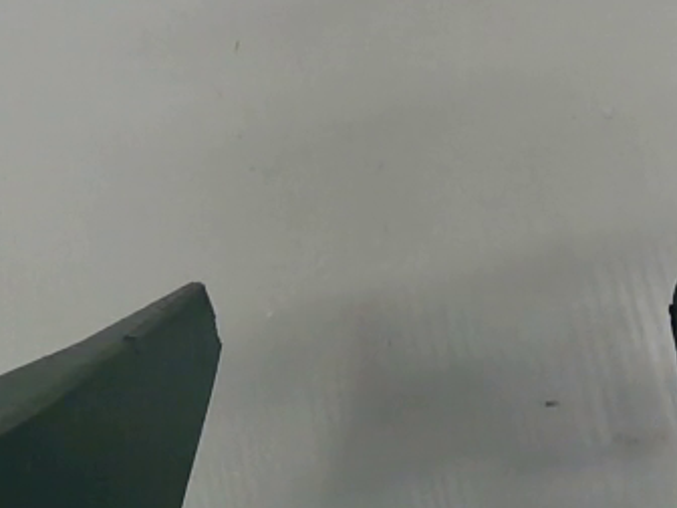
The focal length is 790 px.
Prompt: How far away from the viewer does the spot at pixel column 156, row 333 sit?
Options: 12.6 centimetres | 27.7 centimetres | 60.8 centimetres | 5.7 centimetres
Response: 12.6 centimetres

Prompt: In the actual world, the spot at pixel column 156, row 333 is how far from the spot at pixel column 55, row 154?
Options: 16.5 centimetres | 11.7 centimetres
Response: 16.5 centimetres

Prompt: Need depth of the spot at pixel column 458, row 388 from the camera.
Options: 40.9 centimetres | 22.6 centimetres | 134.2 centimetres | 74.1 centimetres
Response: 22.6 centimetres

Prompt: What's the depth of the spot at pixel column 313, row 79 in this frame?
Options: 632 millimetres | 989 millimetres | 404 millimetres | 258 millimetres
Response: 258 millimetres

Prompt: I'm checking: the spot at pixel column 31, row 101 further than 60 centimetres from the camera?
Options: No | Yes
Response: No

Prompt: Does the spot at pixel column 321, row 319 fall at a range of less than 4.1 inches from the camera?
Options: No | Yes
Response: No

